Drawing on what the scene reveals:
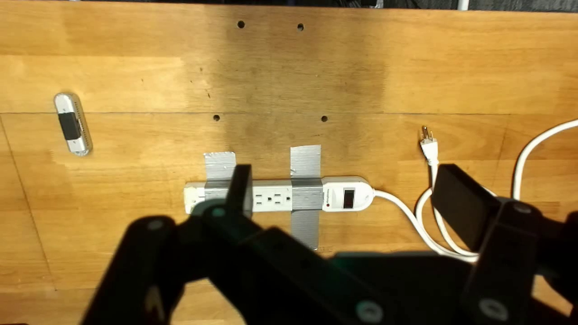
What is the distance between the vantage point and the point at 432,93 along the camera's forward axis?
50.4cm

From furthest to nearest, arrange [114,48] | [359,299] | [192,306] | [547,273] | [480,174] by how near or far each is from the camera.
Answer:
[192,306] > [480,174] > [114,48] > [547,273] > [359,299]

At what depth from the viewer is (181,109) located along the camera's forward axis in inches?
19.35

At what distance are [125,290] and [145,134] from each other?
464 millimetres

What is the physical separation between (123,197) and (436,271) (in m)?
0.54

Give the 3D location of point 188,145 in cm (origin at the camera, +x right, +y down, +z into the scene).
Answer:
(-15.5, -2.8, 50.9)

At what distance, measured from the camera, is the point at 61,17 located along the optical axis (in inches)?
17.36

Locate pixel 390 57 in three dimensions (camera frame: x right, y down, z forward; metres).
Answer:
(0.146, -0.156, 0.484)

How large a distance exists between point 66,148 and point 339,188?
41.6 cm

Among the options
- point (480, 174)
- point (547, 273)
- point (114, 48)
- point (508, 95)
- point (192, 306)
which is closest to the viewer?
point (547, 273)

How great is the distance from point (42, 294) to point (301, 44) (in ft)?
2.00

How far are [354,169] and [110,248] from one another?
0.43 metres

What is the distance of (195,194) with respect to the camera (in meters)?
0.51

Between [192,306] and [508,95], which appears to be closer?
[508,95]

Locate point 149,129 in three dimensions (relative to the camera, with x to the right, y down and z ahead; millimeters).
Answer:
(-211, -52, 498)

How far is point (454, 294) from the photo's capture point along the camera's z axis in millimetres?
78

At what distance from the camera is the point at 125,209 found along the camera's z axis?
53.5cm

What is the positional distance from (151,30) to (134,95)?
0.10 meters

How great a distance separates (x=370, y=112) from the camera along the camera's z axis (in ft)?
1.67

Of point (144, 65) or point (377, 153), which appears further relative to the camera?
point (377, 153)

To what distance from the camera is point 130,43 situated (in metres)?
0.46

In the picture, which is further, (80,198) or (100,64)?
(80,198)

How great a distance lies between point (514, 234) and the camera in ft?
0.31
